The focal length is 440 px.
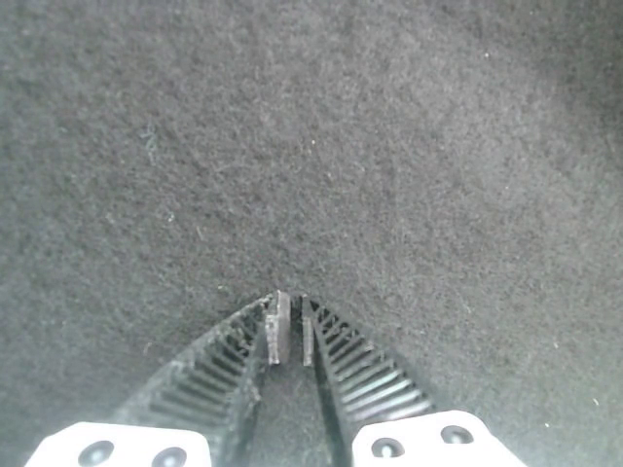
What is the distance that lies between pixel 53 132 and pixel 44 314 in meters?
0.054

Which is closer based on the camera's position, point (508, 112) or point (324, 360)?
point (324, 360)

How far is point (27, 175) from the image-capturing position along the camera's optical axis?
0.427ft

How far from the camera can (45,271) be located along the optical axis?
132 millimetres

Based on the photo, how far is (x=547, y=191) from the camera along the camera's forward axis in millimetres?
141

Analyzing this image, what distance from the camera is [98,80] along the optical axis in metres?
0.130

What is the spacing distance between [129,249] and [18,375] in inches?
2.00

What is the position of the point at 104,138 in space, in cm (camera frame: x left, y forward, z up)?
(6.0, 13.1, 2.6)

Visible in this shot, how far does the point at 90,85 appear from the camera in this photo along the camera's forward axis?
13.0cm

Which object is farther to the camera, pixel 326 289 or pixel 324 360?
pixel 326 289

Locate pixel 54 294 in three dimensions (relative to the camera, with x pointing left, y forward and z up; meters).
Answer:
(0.076, 0.133, -0.020)

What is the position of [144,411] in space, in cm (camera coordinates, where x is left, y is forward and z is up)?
(3.2, 8.7, -3.6)

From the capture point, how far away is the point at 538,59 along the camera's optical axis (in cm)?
13.8

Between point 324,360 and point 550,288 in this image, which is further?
point 550,288

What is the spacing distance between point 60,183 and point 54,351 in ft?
0.165

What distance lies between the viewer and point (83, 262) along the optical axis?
0.436ft

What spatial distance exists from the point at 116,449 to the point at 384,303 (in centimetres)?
8.7

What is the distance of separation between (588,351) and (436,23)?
0.117 meters

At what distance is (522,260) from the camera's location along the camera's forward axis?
142mm

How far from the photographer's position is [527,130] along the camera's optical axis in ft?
0.458

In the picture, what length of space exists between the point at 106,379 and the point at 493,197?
13.0 centimetres
